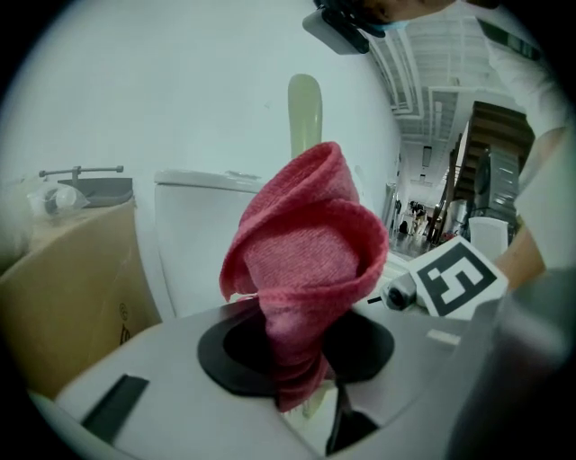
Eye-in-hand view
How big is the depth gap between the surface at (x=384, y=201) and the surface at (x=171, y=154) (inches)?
68.8 in.
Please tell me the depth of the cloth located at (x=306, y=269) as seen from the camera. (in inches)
2.6 in.
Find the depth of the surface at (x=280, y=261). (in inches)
2.8 in.
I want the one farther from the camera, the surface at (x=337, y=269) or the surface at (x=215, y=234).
The surface at (x=215, y=234).
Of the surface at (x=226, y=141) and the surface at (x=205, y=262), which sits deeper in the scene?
The surface at (x=226, y=141).
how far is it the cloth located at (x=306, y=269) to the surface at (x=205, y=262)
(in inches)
10.7 in.
